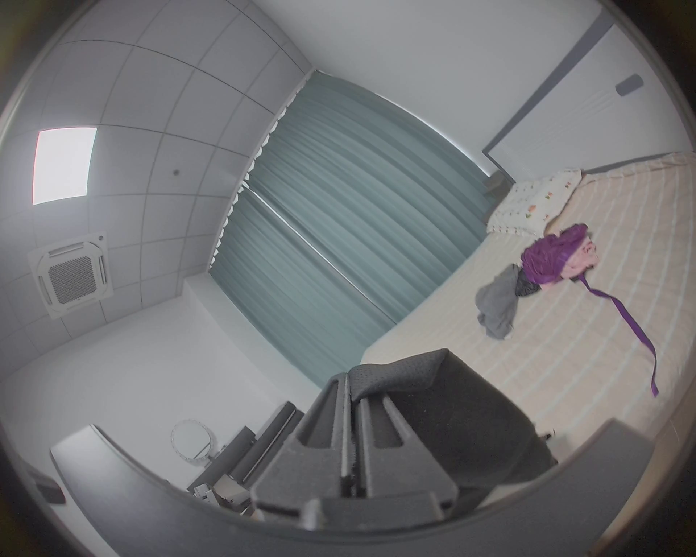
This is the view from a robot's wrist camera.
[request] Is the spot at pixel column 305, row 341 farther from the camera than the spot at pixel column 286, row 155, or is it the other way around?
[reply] spot at pixel column 305, row 341
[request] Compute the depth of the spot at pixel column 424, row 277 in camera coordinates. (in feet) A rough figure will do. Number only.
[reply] 6
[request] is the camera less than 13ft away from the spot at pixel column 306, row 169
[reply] yes
